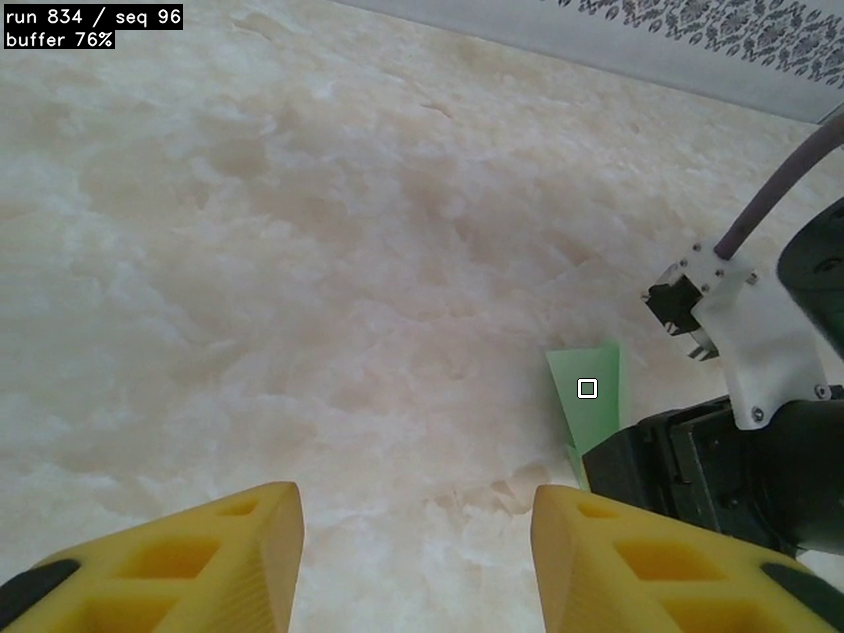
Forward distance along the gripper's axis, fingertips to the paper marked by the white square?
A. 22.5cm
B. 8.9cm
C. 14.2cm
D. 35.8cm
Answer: A
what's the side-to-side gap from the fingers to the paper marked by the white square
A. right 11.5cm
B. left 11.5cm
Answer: A
